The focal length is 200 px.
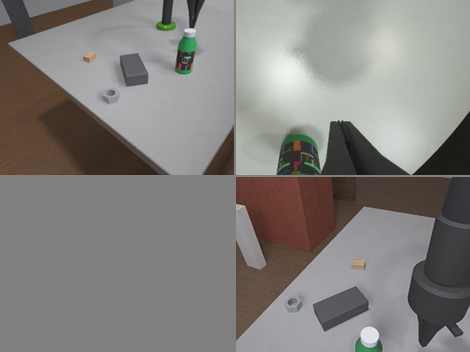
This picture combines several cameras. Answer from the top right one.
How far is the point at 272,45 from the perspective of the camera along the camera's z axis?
7.61 inches

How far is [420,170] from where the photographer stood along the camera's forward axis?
1.736 feet

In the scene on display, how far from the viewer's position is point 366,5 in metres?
0.208

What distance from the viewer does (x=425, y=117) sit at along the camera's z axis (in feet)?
0.890

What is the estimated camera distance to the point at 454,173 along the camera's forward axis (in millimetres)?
441

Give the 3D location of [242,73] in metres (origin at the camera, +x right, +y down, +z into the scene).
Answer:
(-0.122, -0.016, 0.192)

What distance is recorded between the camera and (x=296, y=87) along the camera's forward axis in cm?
21.3

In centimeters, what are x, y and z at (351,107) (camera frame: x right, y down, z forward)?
(-0.2, 2.5, 23.7)

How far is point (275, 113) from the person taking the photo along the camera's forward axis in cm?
21.5

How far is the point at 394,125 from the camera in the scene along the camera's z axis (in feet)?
0.856

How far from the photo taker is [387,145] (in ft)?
0.878

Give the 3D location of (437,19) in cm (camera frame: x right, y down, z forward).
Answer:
(11.7, -8.7, 23.6)
